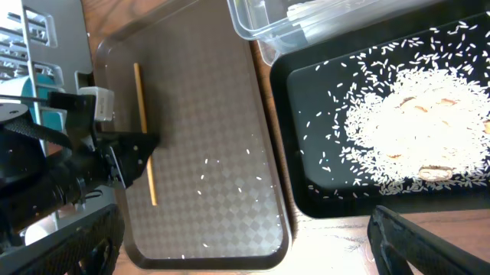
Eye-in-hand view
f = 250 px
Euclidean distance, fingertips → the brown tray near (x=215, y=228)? 28.9 cm
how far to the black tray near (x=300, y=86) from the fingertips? 25.0 cm
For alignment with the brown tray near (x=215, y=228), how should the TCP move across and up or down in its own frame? 4.1 cm to the left; 20.2 cm down
